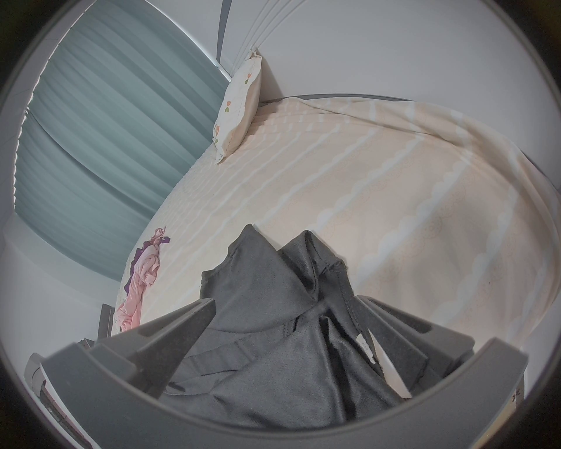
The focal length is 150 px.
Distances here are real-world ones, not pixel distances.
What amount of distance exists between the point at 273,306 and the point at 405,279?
12.7cm

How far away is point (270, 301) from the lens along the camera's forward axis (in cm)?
14.7

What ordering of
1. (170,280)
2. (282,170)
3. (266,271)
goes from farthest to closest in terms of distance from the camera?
(170,280), (282,170), (266,271)

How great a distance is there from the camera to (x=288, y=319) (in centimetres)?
13.3

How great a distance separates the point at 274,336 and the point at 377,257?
0.129m

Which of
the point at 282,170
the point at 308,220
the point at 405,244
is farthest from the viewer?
the point at 282,170

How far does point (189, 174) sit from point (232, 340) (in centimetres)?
102.4

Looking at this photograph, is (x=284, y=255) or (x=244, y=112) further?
(x=244, y=112)

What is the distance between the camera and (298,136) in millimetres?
329

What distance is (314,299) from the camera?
131 millimetres

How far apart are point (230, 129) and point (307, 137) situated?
0.334 metres

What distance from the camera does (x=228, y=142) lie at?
19.76 inches

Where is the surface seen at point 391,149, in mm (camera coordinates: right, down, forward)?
(164, -109, 176)

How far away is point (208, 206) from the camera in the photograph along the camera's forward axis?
39.7 centimetres

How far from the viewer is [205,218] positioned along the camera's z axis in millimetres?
371

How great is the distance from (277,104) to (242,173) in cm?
39.4

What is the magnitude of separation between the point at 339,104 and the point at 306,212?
0.288m

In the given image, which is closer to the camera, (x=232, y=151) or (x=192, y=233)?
(x=192, y=233)

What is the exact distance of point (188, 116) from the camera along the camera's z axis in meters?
1.047

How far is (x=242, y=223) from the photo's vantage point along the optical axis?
0.269 metres

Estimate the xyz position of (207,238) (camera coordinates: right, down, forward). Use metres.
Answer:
(-0.162, 0.030, 0.318)

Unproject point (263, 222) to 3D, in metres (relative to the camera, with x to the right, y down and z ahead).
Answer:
(-0.026, -0.002, 0.238)

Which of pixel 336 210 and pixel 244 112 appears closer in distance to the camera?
pixel 336 210
